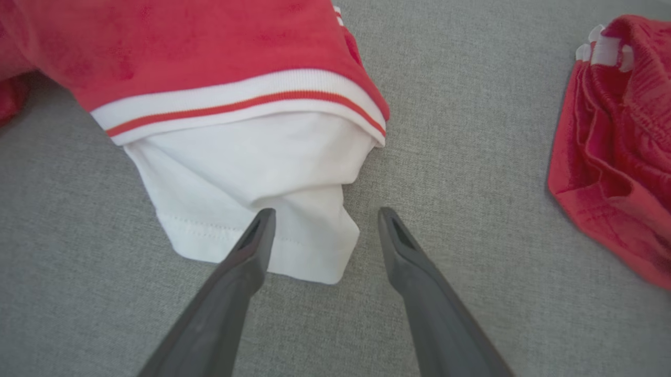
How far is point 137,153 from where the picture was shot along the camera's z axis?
4.44 inches

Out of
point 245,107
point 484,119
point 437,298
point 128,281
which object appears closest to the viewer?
point 437,298

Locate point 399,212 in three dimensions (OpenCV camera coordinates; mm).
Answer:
(32, 13, 129)

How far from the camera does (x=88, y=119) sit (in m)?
0.139

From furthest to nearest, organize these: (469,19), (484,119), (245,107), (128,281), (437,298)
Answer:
(469,19) → (484,119) → (128,281) → (245,107) → (437,298)

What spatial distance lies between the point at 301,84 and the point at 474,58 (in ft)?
0.432

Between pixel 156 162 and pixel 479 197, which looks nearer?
pixel 156 162

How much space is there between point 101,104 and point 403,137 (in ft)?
0.468

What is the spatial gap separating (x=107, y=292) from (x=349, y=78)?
14.9 centimetres

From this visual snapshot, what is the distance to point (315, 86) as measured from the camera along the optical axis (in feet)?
0.324

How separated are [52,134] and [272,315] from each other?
160 millimetres

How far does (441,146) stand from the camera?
141 mm

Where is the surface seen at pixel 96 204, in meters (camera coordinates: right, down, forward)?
(-0.122, 0.009, 0.127)

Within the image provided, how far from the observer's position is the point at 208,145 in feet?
0.331

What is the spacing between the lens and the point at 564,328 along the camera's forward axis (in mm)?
116

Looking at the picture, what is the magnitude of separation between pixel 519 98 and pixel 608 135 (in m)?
0.049

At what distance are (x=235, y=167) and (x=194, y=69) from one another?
0.145 feet

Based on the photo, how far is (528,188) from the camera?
0.135m

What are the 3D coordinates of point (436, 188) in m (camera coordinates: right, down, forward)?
(0.053, 0.001, 0.133)

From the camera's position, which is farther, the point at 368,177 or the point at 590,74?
the point at 590,74

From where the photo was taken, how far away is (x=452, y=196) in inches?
5.21

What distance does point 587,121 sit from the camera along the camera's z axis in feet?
0.469

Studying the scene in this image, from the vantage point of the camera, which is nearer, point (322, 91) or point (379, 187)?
point (322, 91)
